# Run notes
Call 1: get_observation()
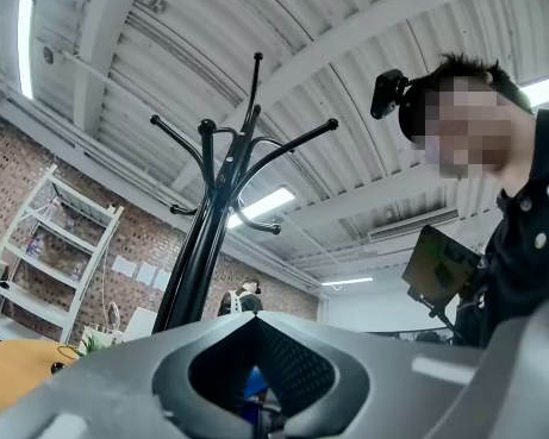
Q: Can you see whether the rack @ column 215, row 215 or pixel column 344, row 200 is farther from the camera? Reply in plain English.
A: Pixel column 344, row 200 is more distant.
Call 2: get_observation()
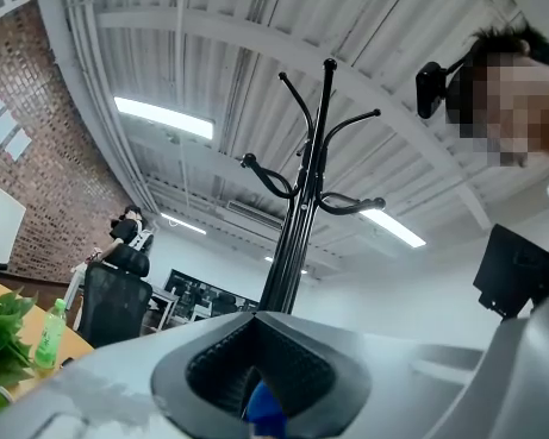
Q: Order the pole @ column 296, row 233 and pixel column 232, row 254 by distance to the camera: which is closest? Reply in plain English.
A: Looks like the pole @ column 296, row 233.
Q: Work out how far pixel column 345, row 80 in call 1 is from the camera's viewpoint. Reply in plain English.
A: About 1.33 m.
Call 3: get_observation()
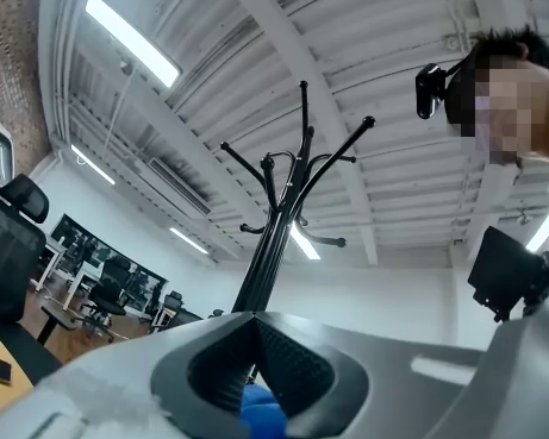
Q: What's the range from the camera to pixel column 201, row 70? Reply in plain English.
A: Looks like 1.47 m.
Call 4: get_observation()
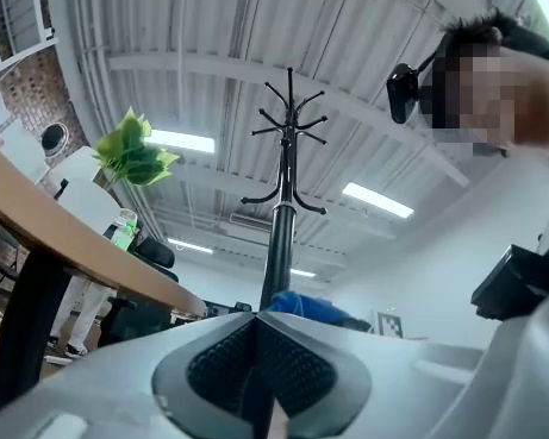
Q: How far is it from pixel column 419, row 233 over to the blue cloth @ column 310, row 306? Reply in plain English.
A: Approximately 3.77 m.
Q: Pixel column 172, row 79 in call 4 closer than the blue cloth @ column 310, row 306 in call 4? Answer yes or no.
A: no
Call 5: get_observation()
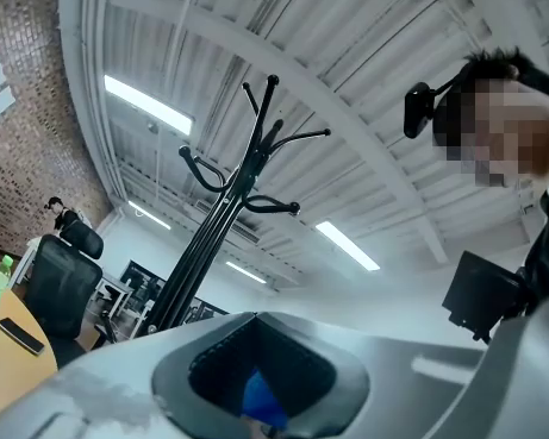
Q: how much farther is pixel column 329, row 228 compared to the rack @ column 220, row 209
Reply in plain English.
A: 1.66 m more distance.
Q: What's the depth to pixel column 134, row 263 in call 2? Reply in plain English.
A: Its depth is about 1.07 m.
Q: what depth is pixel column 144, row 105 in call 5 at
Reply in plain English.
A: Maybe 1.30 m.
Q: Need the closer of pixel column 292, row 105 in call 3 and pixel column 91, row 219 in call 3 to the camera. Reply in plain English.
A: Pretty sure it's pixel column 292, row 105 in call 3.
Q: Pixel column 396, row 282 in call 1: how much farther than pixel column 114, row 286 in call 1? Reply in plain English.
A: Looks like 2.18 m.
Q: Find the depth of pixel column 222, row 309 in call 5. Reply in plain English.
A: About 4.43 m from the camera.
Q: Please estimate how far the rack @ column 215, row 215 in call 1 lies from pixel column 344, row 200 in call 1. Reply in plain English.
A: roughly 2.45 m
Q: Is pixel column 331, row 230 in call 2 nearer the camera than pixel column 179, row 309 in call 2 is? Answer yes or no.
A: yes
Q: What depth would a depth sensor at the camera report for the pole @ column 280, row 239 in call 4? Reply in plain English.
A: Somewhere near 0.36 m.
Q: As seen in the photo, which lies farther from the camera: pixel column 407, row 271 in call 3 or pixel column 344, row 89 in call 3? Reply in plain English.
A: That's pixel column 407, row 271 in call 3.
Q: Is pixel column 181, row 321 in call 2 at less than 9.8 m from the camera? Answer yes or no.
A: yes
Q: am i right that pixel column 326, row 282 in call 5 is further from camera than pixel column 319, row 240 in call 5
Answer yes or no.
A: yes
